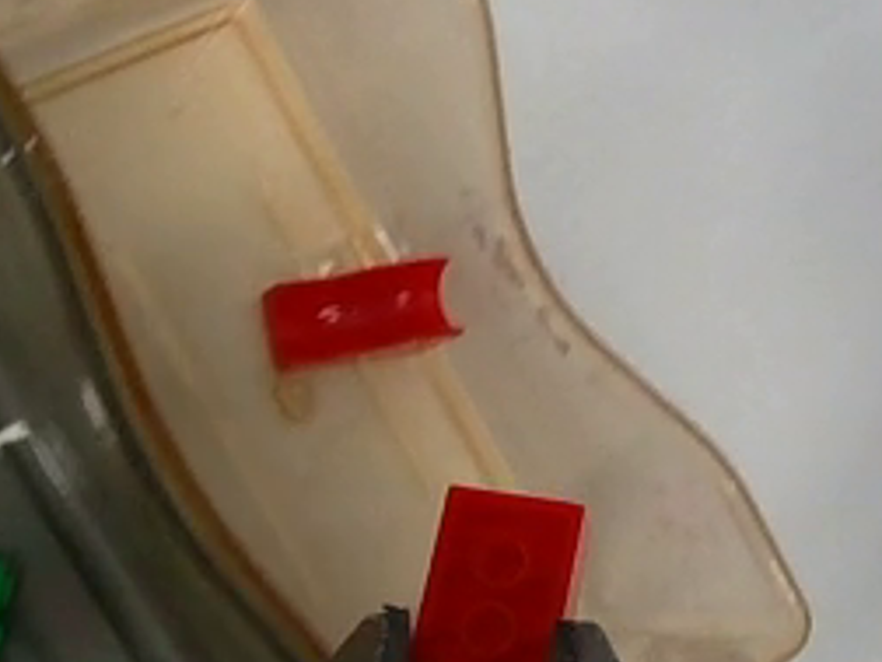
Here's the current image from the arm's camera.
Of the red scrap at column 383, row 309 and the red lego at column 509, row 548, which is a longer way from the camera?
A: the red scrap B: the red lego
A
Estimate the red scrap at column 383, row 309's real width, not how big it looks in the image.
1.6 cm
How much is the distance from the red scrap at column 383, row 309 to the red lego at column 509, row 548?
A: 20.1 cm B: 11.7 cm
B
